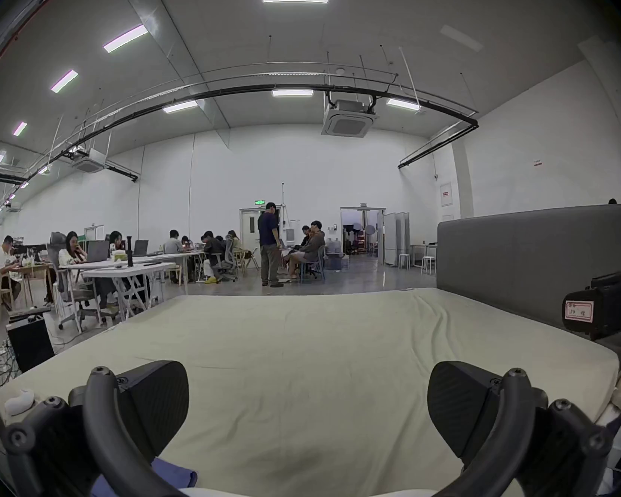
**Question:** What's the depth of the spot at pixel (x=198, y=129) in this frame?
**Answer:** 6.570 m

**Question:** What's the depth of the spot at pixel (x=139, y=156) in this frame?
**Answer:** 6.586 m

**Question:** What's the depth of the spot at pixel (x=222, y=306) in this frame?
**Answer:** 1.151 m

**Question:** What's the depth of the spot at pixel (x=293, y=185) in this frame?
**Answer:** 7.218 m

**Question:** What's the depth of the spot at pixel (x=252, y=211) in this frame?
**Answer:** 7.128 m

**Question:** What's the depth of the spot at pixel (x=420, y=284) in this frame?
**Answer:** 4.052 m

